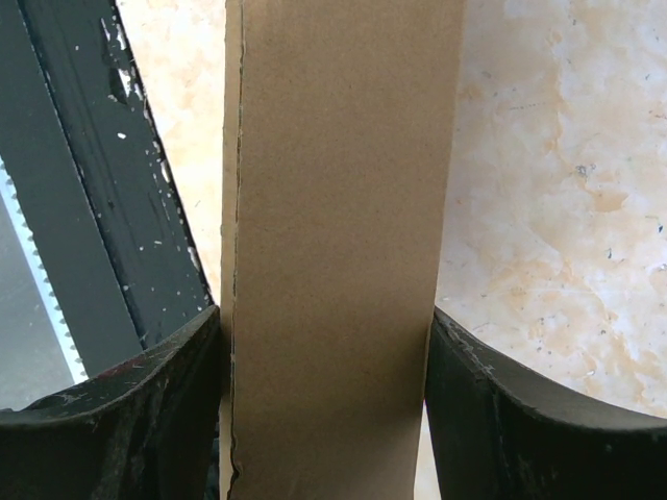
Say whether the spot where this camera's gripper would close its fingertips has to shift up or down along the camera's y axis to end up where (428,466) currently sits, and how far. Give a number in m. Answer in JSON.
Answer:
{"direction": "down", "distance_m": 0.141}

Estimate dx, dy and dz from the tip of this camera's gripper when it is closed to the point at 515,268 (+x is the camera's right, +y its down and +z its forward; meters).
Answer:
(0.125, -0.009, 0.152)

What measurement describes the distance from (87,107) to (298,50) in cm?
27.9

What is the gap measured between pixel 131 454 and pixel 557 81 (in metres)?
0.300

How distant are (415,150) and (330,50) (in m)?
0.031

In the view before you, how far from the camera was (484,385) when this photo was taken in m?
0.086

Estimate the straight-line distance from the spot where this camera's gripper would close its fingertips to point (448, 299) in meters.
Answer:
0.181

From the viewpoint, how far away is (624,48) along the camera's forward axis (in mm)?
269

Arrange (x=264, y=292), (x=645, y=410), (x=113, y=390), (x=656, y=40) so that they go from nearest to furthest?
(x=113, y=390), (x=264, y=292), (x=656, y=40), (x=645, y=410)

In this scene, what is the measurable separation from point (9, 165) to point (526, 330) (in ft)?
1.263

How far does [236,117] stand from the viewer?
0.097 metres

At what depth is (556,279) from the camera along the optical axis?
29.9cm

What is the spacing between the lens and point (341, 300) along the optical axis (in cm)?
11.0

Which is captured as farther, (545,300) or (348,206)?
(545,300)

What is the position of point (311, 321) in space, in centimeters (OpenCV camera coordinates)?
(-0.5, 1.7, 10.7)

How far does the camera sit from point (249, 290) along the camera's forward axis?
0.336 ft

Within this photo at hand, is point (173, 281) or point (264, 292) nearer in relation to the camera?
point (264, 292)

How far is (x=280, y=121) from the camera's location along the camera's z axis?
9.7 centimetres

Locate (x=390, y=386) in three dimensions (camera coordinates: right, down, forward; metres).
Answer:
(0.015, 0.037, 0.120)

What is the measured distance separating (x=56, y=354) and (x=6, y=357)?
1.73 inches

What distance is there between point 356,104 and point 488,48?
0.716 ft

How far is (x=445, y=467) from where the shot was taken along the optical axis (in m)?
0.115

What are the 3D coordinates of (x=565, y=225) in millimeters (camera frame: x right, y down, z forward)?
(152, -16, 292)

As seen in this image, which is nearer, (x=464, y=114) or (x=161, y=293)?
(x=464, y=114)

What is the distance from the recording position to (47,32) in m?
0.306

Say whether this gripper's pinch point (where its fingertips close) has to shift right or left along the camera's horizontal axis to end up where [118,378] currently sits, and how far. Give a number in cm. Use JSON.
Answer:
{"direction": "left", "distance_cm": 3.9}

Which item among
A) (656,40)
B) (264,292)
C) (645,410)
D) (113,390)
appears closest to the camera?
(113,390)
